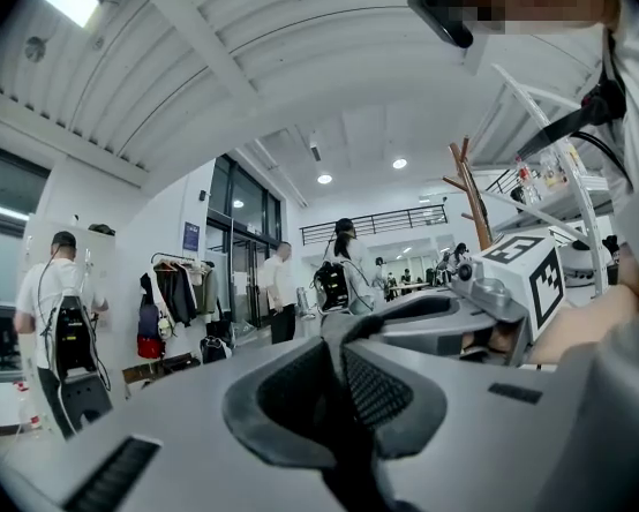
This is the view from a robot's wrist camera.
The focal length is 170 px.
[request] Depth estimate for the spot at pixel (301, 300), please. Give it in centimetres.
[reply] 621.0 cm
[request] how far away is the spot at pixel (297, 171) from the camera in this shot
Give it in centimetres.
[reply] 536.1 cm
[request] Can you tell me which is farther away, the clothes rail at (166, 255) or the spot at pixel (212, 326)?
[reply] The spot at pixel (212, 326)
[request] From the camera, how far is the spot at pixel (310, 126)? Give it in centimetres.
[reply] 377.1 cm
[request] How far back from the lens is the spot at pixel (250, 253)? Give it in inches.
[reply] 172.3 in
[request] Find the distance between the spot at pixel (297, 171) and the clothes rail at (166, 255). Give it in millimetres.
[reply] 4599 mm
